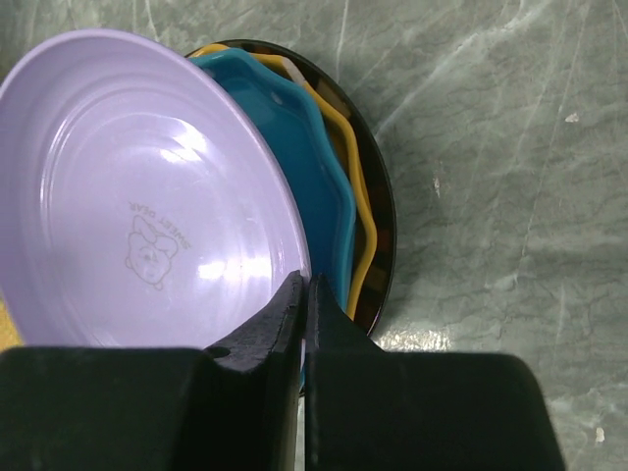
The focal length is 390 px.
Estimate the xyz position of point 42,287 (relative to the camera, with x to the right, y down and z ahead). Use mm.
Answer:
(-161, 31, 221)

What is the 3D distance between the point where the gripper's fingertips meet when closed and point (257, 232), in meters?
0.031

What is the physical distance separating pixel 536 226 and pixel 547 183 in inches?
0.83

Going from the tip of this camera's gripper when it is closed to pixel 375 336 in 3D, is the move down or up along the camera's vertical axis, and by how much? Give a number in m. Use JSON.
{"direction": "down", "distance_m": 0.045}

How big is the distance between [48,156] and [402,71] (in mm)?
196

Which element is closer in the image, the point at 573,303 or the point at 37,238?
the point at 573,303

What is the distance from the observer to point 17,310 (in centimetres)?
21.6

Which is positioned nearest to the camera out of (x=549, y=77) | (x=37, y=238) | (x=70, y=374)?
(x=70, y=374)

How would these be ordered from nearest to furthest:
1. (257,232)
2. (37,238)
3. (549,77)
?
(257,232), (549,77), (37,238)

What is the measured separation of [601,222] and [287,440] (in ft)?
0.579

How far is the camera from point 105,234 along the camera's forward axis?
0.203 m

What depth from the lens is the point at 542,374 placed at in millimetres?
195

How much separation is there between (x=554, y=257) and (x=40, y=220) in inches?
10.80

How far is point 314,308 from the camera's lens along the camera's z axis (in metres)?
0.104

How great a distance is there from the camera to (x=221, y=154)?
0.519ft

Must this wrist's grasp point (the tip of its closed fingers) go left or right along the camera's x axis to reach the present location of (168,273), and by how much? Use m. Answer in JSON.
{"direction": "left", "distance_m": 0.071}

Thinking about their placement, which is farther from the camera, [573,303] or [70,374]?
[573,303]

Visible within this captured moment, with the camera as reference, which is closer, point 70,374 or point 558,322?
point 70,374

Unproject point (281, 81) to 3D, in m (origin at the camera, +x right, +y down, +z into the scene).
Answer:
(-0.018, -0.069, 0.176)

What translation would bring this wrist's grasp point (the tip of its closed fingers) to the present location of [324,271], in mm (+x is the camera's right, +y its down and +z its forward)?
(7, -1, 28)

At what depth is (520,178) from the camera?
0.631 ft

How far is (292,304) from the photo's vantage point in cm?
10.7

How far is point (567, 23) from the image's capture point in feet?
0.581

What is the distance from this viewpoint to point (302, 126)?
0.588ft

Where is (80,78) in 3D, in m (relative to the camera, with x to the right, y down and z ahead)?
(-0.107, -0.068, 0.169)

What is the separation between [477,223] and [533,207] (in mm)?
27

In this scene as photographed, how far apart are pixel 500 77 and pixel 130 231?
204 mm
